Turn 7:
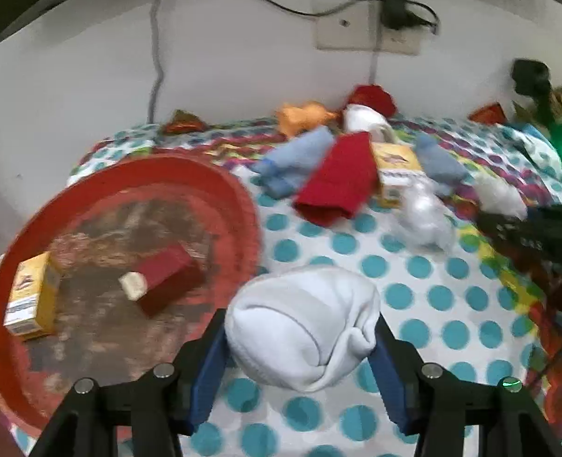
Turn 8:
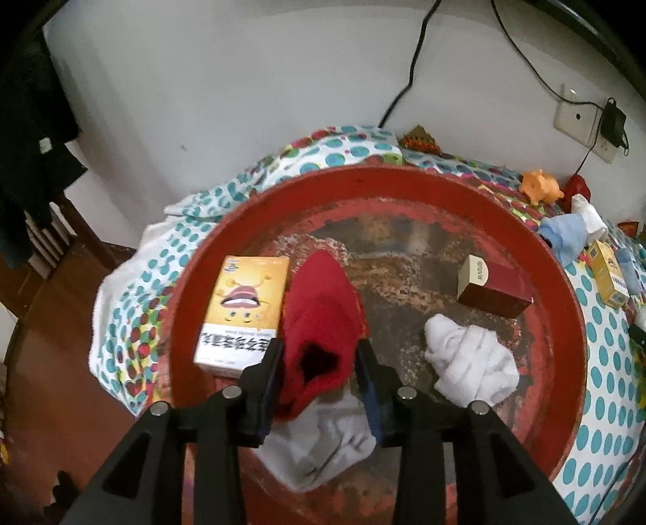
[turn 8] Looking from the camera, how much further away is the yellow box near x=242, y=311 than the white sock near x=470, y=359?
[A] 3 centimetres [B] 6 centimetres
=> A
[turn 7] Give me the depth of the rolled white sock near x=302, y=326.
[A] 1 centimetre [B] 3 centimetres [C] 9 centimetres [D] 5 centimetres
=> C
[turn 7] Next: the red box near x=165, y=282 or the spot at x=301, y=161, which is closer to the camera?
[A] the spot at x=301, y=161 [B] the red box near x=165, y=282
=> B
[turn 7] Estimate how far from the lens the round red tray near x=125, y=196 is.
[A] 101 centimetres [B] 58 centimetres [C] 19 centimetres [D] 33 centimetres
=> D
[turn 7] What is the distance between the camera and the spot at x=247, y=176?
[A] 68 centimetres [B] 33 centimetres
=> B
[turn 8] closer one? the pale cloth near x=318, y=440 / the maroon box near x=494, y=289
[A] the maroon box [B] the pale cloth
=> B
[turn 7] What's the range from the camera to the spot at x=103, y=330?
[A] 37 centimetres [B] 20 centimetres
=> B
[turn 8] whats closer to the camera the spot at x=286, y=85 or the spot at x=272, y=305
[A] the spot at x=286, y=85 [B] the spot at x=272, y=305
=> B
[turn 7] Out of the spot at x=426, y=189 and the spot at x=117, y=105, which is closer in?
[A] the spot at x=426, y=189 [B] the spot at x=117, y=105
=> A
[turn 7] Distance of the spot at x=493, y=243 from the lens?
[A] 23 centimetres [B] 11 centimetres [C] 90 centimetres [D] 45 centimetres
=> A
